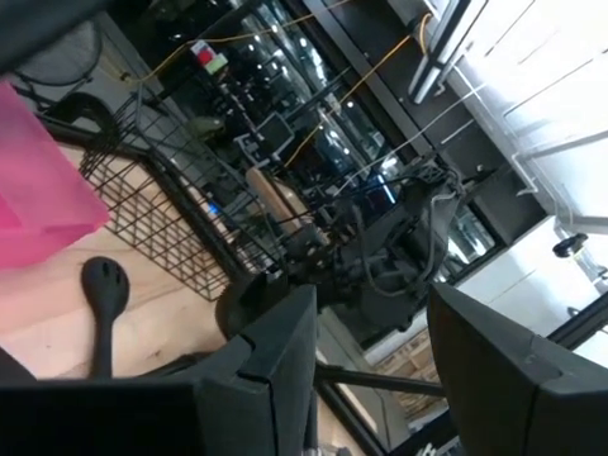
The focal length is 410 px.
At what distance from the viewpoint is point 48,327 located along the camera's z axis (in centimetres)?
35.4

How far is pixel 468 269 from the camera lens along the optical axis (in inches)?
185.75

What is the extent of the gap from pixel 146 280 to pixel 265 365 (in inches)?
19.78

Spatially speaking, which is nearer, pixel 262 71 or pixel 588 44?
pixel 588 44

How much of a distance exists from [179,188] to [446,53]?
3212 millimetres

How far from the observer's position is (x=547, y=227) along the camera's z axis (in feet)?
15.275

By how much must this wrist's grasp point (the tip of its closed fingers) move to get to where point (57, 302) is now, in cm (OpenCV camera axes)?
(-23.7, 4.6, 27.3)

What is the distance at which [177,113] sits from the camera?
476.0cm

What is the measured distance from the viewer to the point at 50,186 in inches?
15.98

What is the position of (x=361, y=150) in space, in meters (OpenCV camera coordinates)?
(0.681, -0.909, 4.772)

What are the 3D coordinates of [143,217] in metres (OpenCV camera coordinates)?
(-0.238, -0.016, 0.636)

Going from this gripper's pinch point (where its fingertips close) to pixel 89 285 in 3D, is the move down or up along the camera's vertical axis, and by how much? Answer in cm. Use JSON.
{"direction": "down", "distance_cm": 3.7}

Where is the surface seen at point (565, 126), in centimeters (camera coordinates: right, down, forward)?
(252.0, -98.5, 373.6)

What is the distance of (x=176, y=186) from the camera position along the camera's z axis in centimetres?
80.3

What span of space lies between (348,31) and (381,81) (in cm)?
71.8

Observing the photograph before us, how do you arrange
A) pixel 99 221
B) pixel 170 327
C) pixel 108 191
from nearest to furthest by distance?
pixel 99 221 < pixel 170 327 < pixel 108 191

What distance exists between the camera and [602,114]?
10.583 ft

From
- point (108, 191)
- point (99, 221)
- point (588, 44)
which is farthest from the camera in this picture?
point (588, 44)

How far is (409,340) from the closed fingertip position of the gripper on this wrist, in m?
5.285

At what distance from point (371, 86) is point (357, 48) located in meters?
0.481

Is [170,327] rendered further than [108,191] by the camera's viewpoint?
No

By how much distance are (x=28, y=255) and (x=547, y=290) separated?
524.8cm

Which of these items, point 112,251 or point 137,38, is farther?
point 137,38

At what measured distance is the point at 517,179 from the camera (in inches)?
188.25

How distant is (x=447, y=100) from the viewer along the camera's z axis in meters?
4.857

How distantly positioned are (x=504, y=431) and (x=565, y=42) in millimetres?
3985

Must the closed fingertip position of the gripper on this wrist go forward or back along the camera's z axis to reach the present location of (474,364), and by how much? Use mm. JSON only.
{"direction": "back", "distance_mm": 32}
